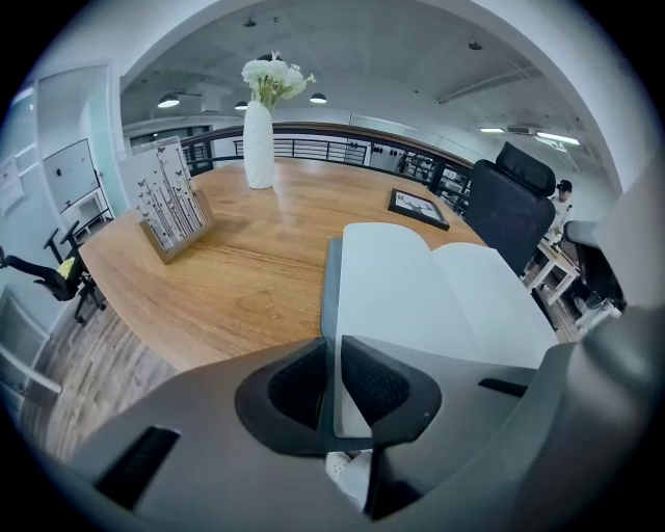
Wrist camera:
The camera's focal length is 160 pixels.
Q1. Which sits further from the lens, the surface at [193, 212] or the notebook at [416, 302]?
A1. The surface at [193, 212] sits farther back.

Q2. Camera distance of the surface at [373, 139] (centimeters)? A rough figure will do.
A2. Estimated at 78 centimeters.

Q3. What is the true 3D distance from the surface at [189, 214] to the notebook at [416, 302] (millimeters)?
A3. roughly 310 millimeters

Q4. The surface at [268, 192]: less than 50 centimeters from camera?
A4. Yes.

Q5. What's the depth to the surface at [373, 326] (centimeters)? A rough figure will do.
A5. I'd estimate 13 centimeters.

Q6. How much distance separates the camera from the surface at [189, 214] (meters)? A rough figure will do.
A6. Close to 0.17 meters.

